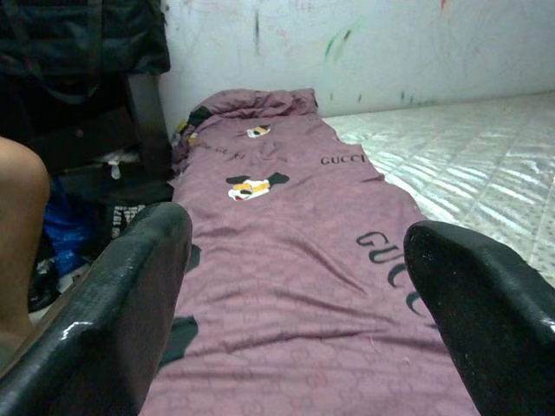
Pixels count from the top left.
> Could you estimate how much farther the spot at pixel (421, 242) is from the camera than the spot at pixel (132, 399) in centimetres?
2.7 cm.
> how far away is the spot at pixel (190, 176) from the camera in this shot
I need it in centimetres.
83.6 cm.
> What distance is the spot at pixel (142, 41) from the camera at in centimetres?
94.2 cm.
> If you measured straight from the spot at pixel (394, 353) to the spot at pixel (190, 176) with a ruler, what would you get in centimetres?
65.8 cm.
> Depth estimate for the spot at pixel (499, 208), please. I need it in centimetres.
57.3 cm.
> How far from the spot at pixel (421, 242) is the spot at pixel (499, 208) in centimetres?
57.8 cm.
> camera to the spot at pixel (394, 353) distance pls
I need it in centimetres.
28.4 cm.
